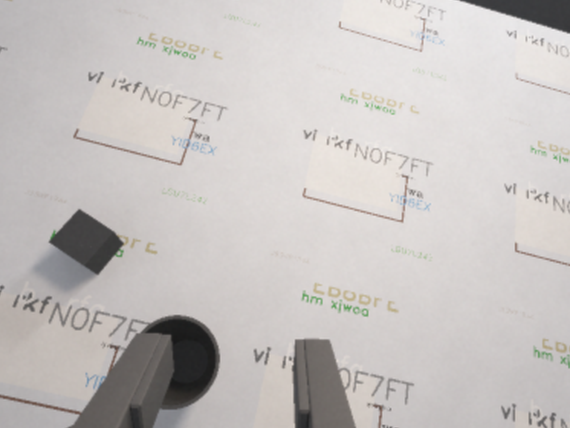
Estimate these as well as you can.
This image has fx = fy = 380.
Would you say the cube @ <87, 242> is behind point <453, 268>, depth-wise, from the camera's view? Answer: No.
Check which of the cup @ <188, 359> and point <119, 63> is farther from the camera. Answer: Point <119, 63>.
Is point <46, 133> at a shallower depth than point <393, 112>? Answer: Yes.
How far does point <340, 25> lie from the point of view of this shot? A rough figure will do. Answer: 60 centimetres.
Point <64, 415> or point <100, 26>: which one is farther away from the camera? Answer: Point <100, 26>.
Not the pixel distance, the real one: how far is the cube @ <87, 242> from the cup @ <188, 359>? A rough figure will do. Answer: 16 centimetres.
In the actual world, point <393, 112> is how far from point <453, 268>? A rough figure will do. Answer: 23 centimetres.
